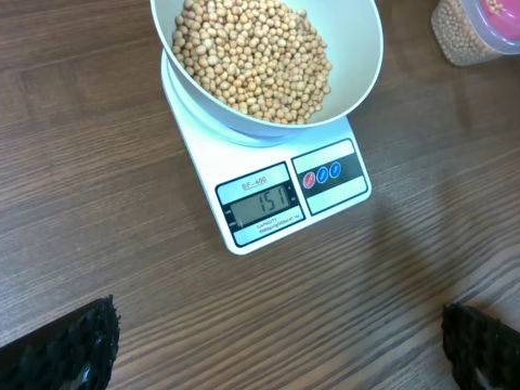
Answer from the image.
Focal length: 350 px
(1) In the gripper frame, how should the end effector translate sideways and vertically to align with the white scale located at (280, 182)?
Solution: Left: 7 millimeters, down: 53 millimeters.
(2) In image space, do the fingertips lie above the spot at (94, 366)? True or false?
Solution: True.
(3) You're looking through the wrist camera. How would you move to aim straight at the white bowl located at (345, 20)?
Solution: Right: 48 millimeters, up: 76 millimeters.
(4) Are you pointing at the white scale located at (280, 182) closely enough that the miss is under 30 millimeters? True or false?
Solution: False.
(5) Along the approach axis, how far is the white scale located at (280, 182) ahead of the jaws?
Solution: 211 millimeters.
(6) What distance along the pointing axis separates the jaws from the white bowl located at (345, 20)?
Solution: 260 millimeters.
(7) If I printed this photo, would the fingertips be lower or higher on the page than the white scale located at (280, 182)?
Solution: Lower.
